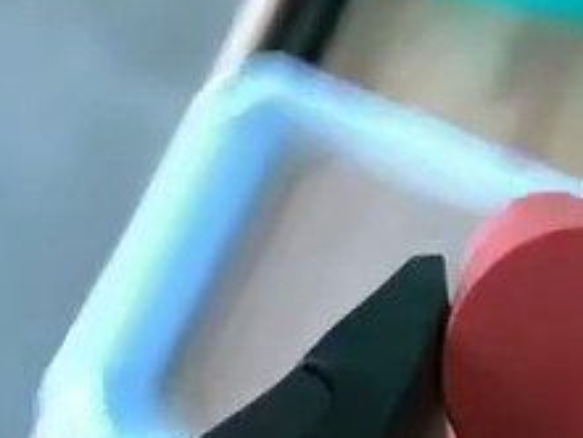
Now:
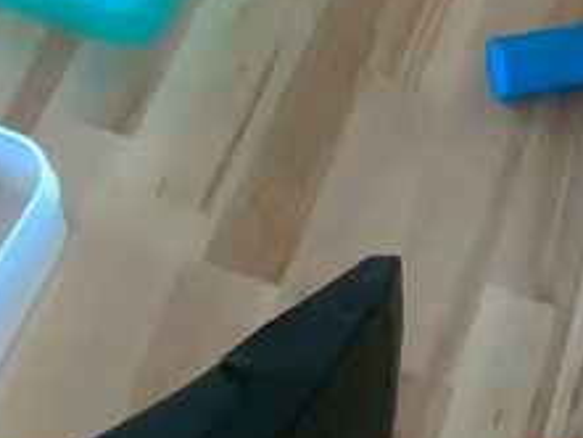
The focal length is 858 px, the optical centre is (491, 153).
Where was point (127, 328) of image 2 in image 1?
out of view
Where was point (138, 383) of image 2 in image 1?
out of view
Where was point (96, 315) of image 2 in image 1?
out of view
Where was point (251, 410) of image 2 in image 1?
on the gripper
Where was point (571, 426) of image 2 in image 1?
out of view
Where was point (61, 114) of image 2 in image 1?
out of view
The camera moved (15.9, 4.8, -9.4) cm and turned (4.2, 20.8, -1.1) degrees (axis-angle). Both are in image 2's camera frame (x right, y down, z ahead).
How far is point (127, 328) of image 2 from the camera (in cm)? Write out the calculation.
Same point in image 1: out of view, so can't triangulate
Depth ≈ 36.5 cm
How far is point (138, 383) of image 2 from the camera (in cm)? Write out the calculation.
Same point in image 1: out of view, so can't triangulate
Depth ≈ 35.8 cm
